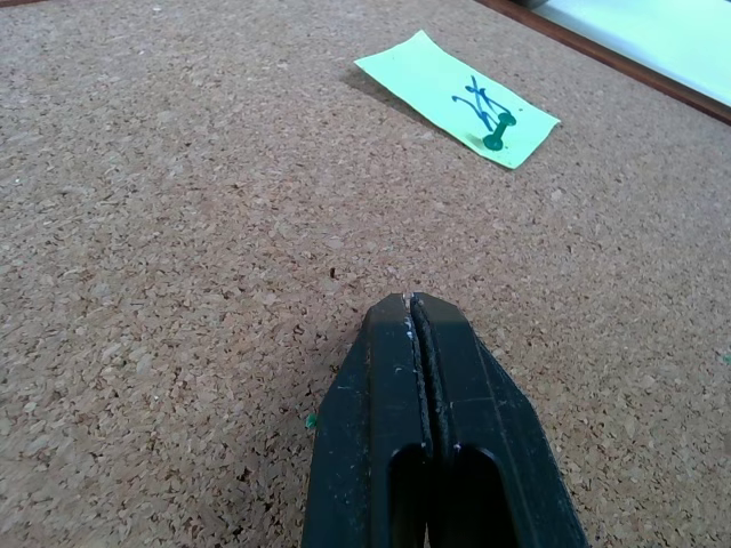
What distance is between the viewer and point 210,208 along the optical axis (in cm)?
11.7

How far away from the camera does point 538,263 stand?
13.3 cm

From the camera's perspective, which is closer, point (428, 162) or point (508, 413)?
point (508, 413)

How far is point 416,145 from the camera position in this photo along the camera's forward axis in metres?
0.15

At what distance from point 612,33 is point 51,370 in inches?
13.65

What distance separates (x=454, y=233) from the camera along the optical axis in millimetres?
132

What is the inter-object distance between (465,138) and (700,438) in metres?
0.11

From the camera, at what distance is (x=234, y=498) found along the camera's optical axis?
79 mm

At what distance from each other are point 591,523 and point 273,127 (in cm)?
13.3

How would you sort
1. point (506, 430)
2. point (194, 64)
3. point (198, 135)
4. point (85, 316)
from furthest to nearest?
point (194, 64) → point (198, 135) → point (85, 316) → point (506, 430)

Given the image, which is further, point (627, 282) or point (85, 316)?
point (627, 282)

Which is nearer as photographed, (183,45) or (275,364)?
(275,364)

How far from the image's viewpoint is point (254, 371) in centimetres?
9.3

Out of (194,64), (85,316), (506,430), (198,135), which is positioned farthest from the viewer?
(194,64)

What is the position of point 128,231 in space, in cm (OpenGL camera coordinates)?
(-5.6, 1.1, -10.7)

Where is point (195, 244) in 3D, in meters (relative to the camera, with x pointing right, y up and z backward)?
(-0.040, 0.008, -0.109)

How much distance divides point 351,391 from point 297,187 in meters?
0.07

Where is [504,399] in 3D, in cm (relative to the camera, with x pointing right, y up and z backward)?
(2.0, -1.8, -6.6)

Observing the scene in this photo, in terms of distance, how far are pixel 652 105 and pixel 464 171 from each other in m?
0.14

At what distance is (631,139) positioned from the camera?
0.636 feet

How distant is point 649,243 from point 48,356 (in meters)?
0.17

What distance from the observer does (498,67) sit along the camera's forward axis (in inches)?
8.14

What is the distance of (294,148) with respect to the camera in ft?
0.45
